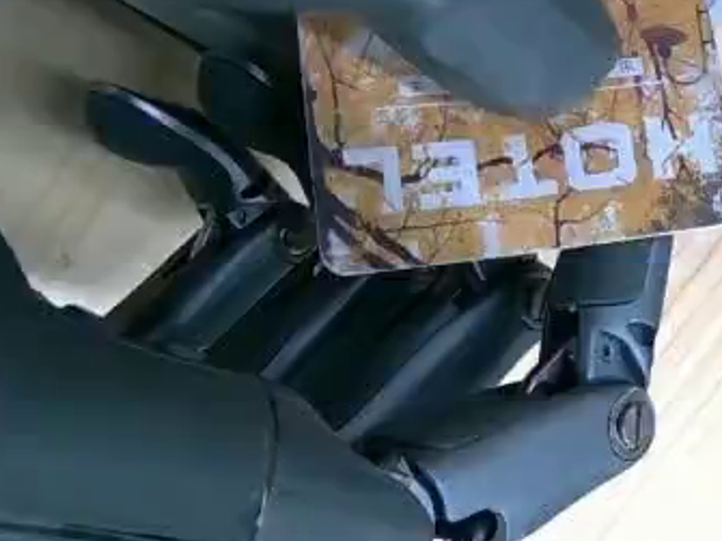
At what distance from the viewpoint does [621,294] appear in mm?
133

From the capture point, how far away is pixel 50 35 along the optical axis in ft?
0.53

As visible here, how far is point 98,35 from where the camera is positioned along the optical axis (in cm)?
16.1

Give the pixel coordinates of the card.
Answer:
(563, 162)

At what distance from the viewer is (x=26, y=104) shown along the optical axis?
0.541 feet

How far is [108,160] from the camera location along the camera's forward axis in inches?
6.78

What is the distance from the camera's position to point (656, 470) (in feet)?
0.75
